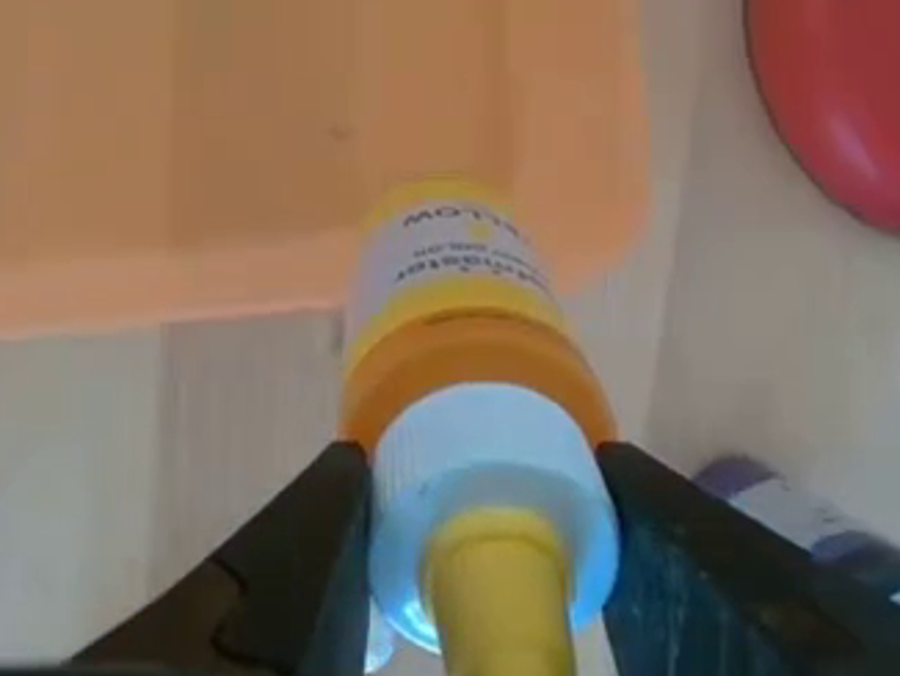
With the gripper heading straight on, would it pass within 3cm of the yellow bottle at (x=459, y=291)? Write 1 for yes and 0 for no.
1
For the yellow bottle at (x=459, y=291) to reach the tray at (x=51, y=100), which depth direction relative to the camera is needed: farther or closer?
farther
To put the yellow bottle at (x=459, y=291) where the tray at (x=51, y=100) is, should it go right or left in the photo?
left
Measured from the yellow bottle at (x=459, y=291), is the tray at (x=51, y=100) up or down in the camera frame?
up
